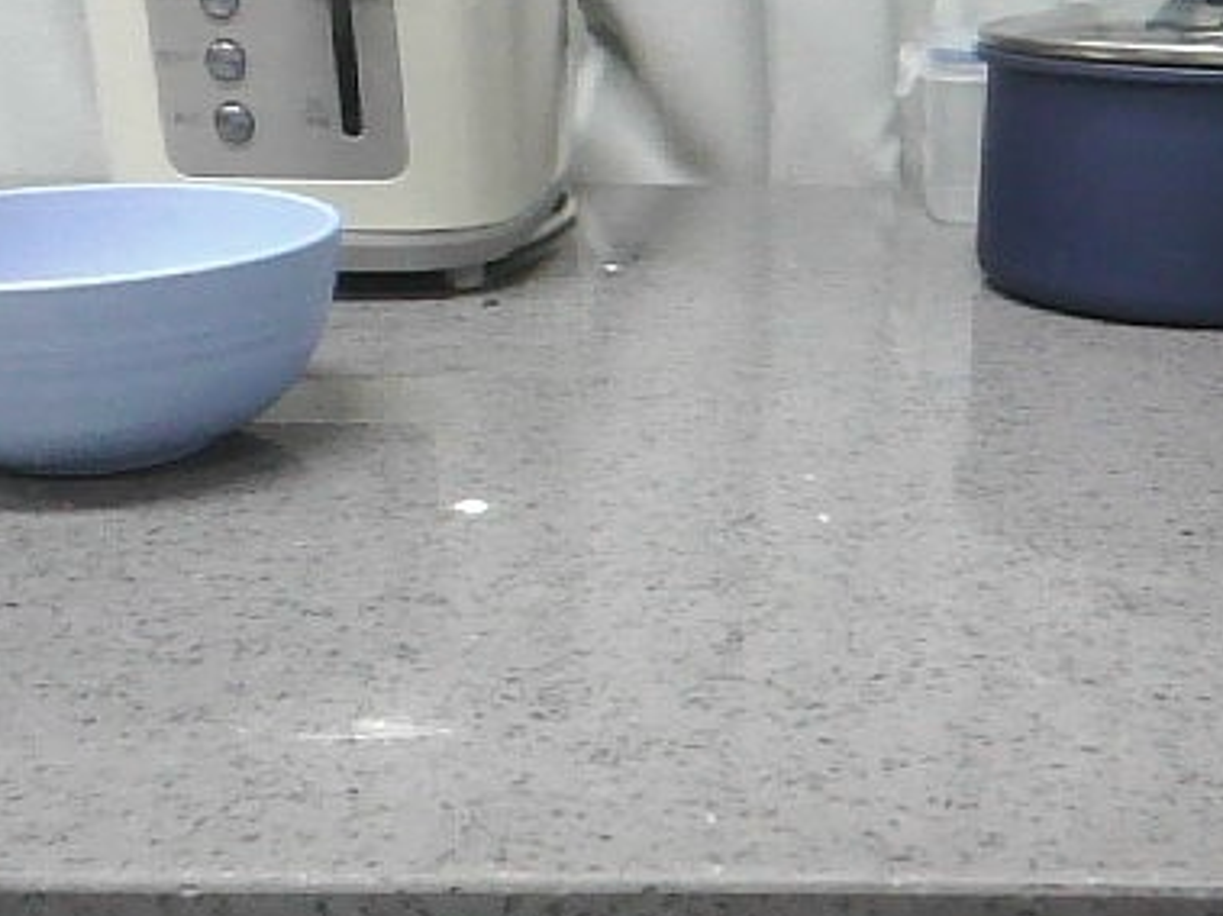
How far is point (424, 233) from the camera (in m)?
0.571
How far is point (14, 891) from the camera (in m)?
0.245
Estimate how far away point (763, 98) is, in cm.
84.9
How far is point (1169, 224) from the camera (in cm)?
53.2
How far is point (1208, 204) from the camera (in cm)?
52.7
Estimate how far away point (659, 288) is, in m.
0.891
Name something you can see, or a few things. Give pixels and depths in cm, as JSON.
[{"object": "blue bowl", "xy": [17, 327], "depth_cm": 35.6}, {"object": "white curtain", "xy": [734, 17], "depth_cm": 83.8}, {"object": "cream white toaster", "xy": [382, 40], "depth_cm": 54.4}, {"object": "dark blue saucepan", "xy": [1163, 159], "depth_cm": 52.5}]
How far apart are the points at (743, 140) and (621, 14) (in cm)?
9.1
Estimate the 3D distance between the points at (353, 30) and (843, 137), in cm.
32.4
